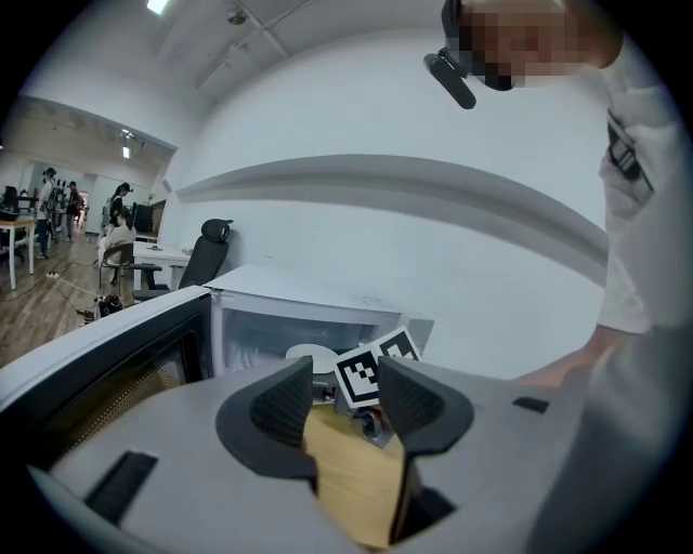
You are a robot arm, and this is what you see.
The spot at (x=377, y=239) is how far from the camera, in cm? 69.7 cm
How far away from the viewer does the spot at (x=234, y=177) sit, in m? 1.010 m
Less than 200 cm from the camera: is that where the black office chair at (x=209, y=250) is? Yes
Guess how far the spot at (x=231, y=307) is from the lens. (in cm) 22.2 cm
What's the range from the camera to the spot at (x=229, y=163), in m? 0.930 m
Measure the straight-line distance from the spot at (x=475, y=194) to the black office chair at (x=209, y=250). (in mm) 1563 mm
